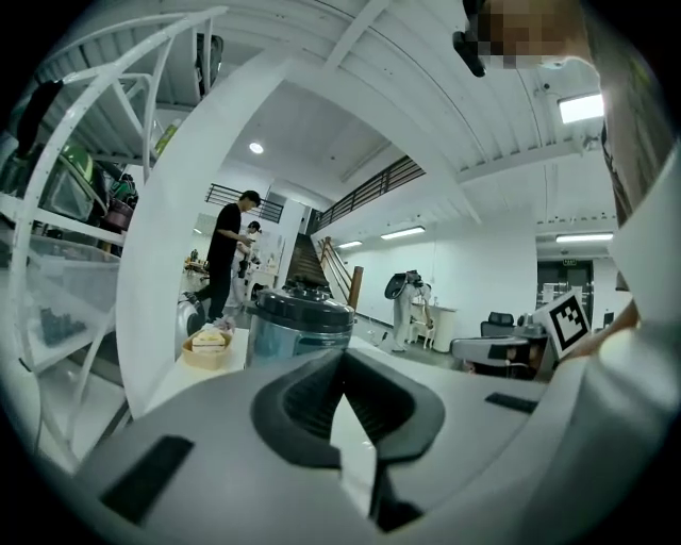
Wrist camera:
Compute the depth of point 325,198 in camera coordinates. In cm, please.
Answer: 741.4 centimeters
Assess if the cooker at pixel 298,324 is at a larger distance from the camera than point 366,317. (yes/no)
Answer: No
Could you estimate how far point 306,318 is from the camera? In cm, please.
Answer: 28.1 centimeters
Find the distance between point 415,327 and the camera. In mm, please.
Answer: 2703 millimeters
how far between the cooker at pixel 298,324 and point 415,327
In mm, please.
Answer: 2982 millimeters
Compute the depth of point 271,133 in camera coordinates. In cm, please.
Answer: 429.5 centimeters
